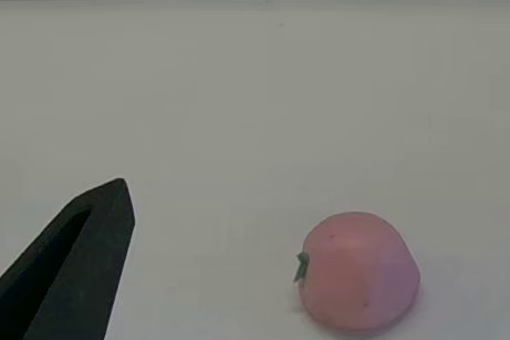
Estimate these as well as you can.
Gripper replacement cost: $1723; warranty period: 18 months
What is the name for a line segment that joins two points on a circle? A line segment joining two points on a circle is called a chord.
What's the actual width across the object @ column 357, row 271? 0.061 meters.
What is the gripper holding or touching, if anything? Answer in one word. Nothing
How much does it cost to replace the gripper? $1723
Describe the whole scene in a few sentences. A round, pinkish-red object with a small green piece on its left side sits on a plain, pale surface. A dark, pointed gripper finger reaches in from the lower left. The rest of the surface is mostly empty.
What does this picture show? It shows a dark gripper finger and a round pinkish object with a bit of green on it, resting on a pale surface.
